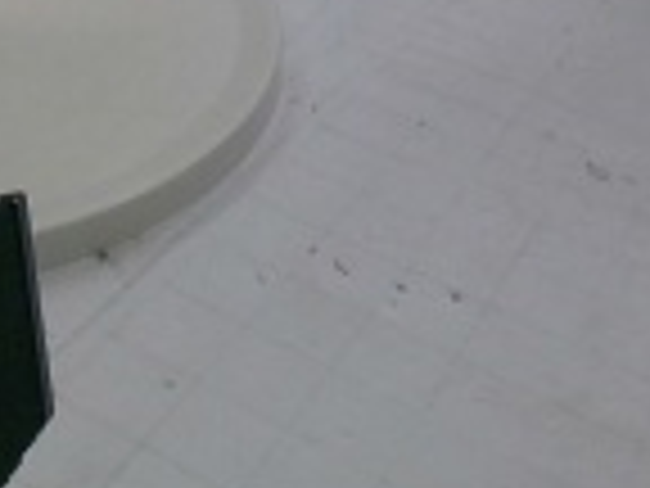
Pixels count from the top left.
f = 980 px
Depth to the spot at pixel (x=56, y=223), please.
Answer: 241 millimeters
Find the distance between the spot at pixel (x=56, y=223) and the spot at pixel (x=264, y=201).
Answer: 58 millimeters
Depth of the spot at pixel (x=264, y=201) from the viewer?
Answer: 274 millimeters
Work out how far the spot at pixel (x=300, y=151) is from the camera's viewpoint.
Answer: 294 millimeters
